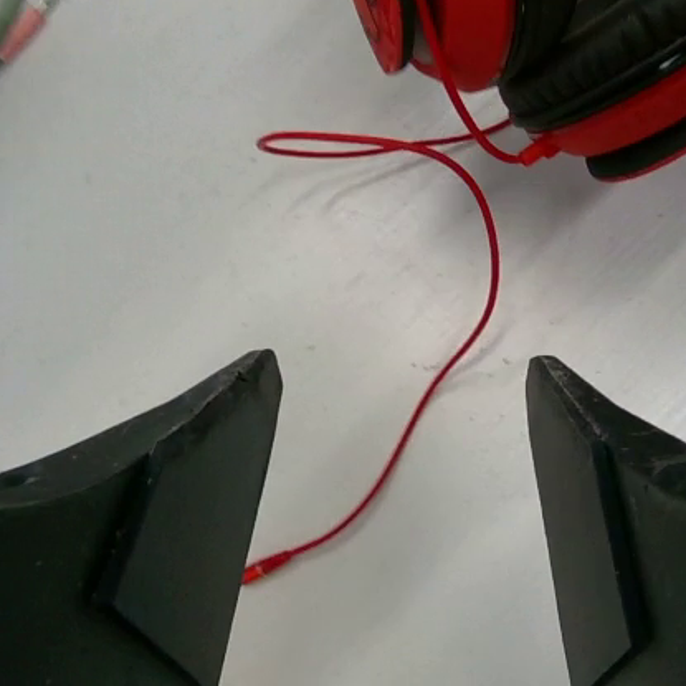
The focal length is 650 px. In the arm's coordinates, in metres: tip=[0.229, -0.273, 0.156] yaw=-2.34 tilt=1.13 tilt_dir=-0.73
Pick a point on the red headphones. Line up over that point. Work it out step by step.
Red headphones: at (622, 75)
Where the gripper would land: (443, 410)
Offset right in the picture ≈ 0.061 m
Offset up in the picture ≈ 0.087 m
Picture right, in the arm's axes = (cos(yaw), sin(yaw)) = (cos(-2.34), sin(-2.34)) = (-0.696, -0.718)
Picture up, in the arm's axes = (-sin(yaw), cos(yaw)) = (0.718, -0.696)
Move = offset right × picture right + offset up × picture up = 0.061 × (-0.696, -0.718) + 0.087 × (0.718, -0.696) = (0.020, -0.104) m
New position = tip + move = (0.229, -0.273) + (0.020, -0.104) = (0.249, -0.377) m
Distance to move = √(0.020² + (-0.104)²) = 0.106 m
Lined up to begin with (within 0.02 m)? 0.106 ≥ 0.02, so no
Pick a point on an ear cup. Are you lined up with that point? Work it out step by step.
Ear cup: at (673, 4)
Where the gripper would land: (443, 410)
Offset right in the picture ≈ 0.073 m
Offset up in the picture ≈ 0.101 m
Picture right, in the arm's axes = (cos(yaw), sin(yaw)) = (cos(-2.34), sin(-2.34)) = (-0.696, -0.718)
Picture up, in the arm's axes = (-sin(yaw), cos(yaw)) = (0.718, -0.696)
Move = offset right × picture right + offset up × picture up = 0.073 × (-0.696, -0.718) + 0.101 × (0.718, -0.696) = (0.022, -0.123) m
New position = tip + move = (0.229, -0.273) + (0.022, -0.123) = (0.251, -0.396) m
Distance to move = √(0.022² + (-0.123)²) = 0.125 m
Lined up (within 0.02 m)? 0.125 ≥ 0.02, so no
